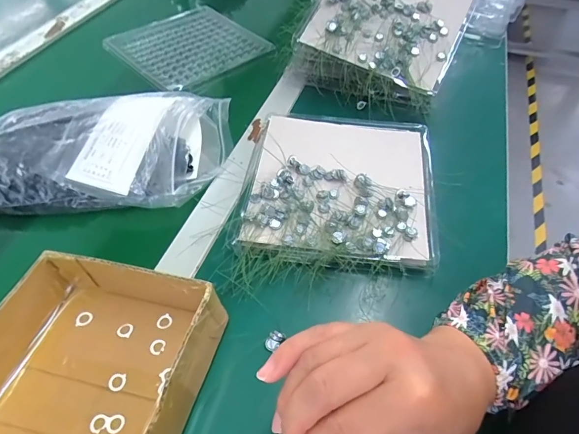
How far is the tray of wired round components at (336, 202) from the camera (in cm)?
42.5
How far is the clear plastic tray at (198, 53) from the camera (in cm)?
64.6
